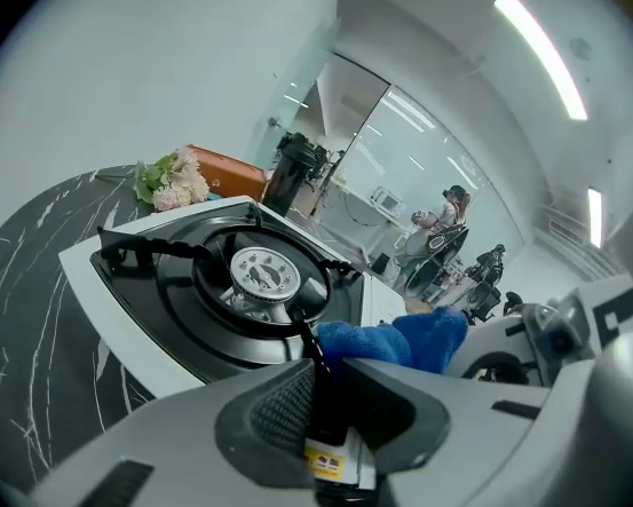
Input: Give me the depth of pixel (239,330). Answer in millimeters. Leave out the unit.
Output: 99
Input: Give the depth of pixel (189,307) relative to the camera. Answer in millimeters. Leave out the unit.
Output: 92
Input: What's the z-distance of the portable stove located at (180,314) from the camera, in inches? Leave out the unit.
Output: 3.4
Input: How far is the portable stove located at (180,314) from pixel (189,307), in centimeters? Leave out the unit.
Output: 0.7
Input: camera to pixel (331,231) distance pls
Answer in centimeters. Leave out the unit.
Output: 252.8
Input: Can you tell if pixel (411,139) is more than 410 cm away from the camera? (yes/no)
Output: No
